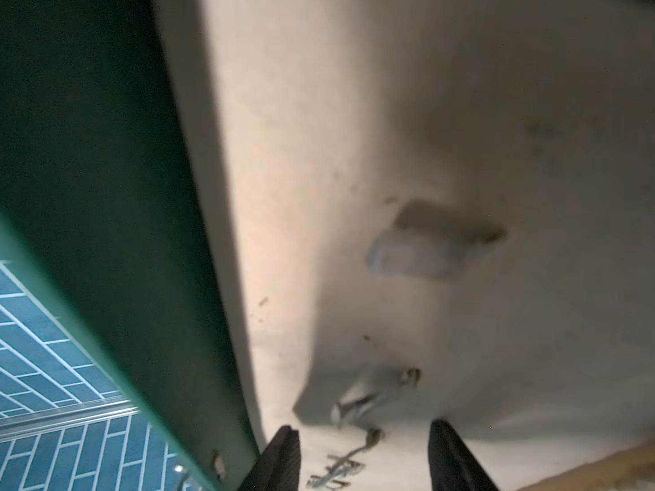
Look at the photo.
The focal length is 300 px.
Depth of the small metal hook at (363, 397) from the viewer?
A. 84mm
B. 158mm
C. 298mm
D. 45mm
A. 84mm
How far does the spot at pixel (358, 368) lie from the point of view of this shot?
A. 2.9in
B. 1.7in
A. 2.9in
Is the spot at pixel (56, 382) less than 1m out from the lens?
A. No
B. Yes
B. Yes
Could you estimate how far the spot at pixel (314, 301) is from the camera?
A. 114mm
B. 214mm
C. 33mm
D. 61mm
D. 61mm
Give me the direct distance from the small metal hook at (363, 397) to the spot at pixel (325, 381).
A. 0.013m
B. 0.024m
A. 0.013m
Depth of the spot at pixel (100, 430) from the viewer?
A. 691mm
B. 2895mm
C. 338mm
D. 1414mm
A. 691mm
